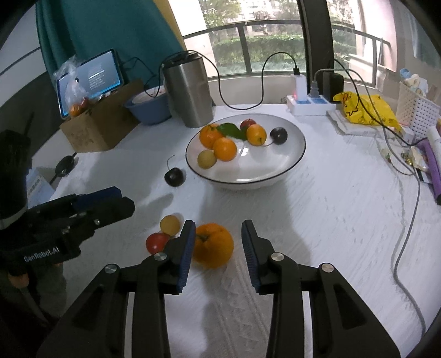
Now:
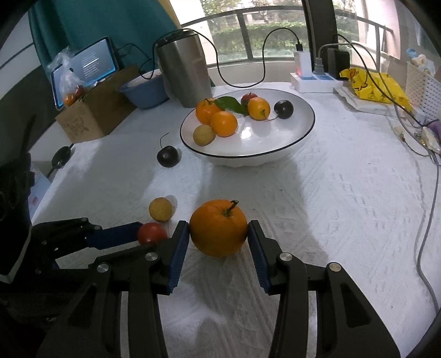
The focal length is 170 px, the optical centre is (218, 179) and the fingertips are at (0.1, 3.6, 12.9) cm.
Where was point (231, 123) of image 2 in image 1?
[231, 149]
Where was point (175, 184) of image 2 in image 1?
[181, 202]
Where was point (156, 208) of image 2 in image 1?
[167, 224]
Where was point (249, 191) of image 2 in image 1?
[246, 212]
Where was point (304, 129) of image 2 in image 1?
[296, 157]
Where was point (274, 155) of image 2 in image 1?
[269, 181]
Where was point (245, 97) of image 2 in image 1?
[245, 123]
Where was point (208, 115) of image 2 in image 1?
[211, 140]
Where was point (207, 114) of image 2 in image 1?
[210, 139]
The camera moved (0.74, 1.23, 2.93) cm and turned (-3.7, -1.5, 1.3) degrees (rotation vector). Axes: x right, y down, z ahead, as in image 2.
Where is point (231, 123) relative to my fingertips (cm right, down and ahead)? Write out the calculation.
Match in image 1: (231, 149)
Lens distortion: too large to triangulate
Depth: about 20.0 cm
Right of the camera: about 1.7 cm
Down from the camera: about -6.9 cm
From the fingertips = (right, down, depth) - fingertips = (1.7, -6.9, 20.0) - (0.1, 3.6, 12.9) = (1.6, -10.5, 7.1) cm
Between the fingers? no
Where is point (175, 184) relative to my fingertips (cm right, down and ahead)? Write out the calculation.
Match in image 1: (181, 202)
Lens distortion: small
With the camera's turn undone = (181, 202) rotated by (3.7, 1.5, -1.3) degrees = (186, 192)
Disparity in x = 186 - 175 = 11 px
Pixels from centre = 186 - 218 = -32 px
Depth = (focal length * move right - pixels from centre * move ahead) / disparity = (170 * 0.74 - (-32) * 2.93) / 11 = (125.8 - (-93.76)) / 11 = 219.56 / 11 = 20.0 cm
Right of the camera = (x - centre x) * depth / focal length = (175 - 218) * 20.0 / 170 = -5.1 cm
Down from the camera = (y - centre y) * depth / focal length = (184 - 179) * 20.0 / 170 = 0.6 cm
From the fingertips = (right, down, depth) - fingertips = (-5.1, 0.6, 20.0) - (0.1, 3.6, 12.9) = (-5.2, -3.0, 7.1) cm
Between the fingers? no
